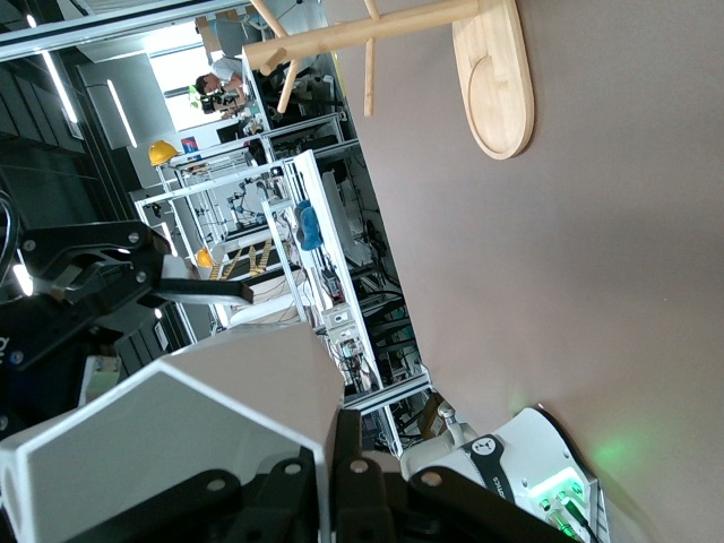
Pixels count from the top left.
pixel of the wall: [588, 260]
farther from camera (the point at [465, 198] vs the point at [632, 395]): the point at [465, 198]
